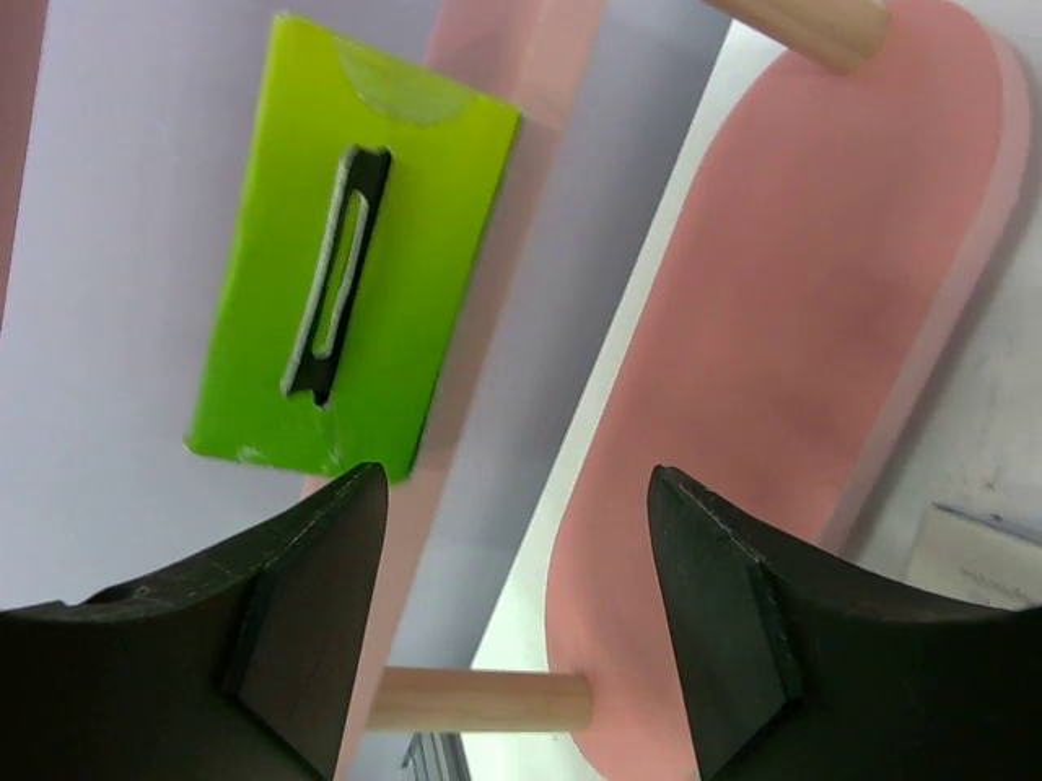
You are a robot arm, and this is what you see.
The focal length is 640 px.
the wooden post at column 417, row 700–the black-and-lime-green cardboard razor pack at column 378, row 155 distance	10.5 in
length estimate for the black-and-lime-green cardboard razor pack	3.7 in
the black-and-lime-green cardboard razor pack breadth	2.0 in
camera-to-wooden post at column 417, row 700 distance	12.1 in
